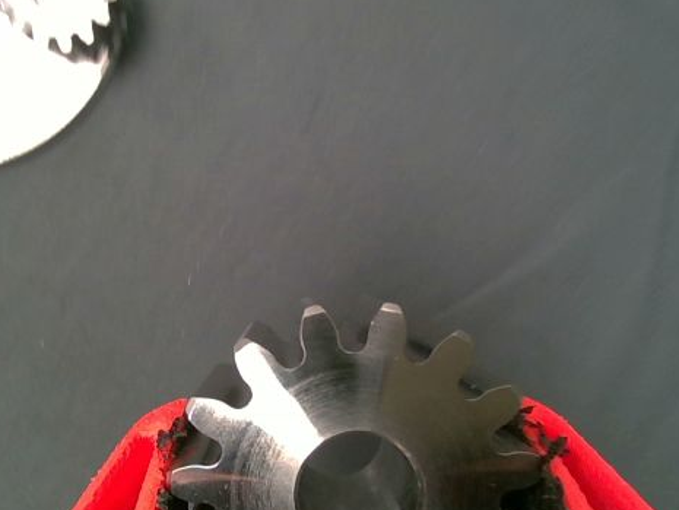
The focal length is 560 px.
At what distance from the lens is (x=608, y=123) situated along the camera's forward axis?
0.25 meters

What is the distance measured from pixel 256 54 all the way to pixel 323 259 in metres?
0.09

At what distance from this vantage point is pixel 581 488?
76 mm

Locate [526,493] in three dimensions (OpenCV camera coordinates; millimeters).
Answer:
(27, 34, 81)

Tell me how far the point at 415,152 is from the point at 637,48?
0.10 m

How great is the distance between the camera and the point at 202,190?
8.92 inches

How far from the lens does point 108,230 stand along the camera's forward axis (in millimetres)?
222

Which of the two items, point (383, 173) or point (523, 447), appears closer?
point (523, 447)

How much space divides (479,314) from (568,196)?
0.06m

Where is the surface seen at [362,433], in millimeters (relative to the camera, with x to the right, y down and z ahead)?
(3, 25, 79)

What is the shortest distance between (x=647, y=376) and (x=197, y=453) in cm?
23.8

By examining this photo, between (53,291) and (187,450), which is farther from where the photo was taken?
(53,291)

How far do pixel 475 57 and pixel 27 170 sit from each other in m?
0.19

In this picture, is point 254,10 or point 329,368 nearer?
point 329,368

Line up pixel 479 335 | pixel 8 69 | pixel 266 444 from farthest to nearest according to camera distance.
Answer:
pixel 479 335
pixel 8 69
pixel 266 444

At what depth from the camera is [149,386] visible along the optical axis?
0.23 metres

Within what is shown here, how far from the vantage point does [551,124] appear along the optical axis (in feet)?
0.80

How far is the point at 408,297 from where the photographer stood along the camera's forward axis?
9.49 inches

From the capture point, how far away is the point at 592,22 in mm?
241

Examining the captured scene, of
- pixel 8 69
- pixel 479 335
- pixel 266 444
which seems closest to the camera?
pixel 266 444

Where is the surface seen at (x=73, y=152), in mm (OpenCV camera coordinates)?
(-106, -41, 216)

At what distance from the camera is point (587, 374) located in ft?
0.82

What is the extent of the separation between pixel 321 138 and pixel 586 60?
116 mm
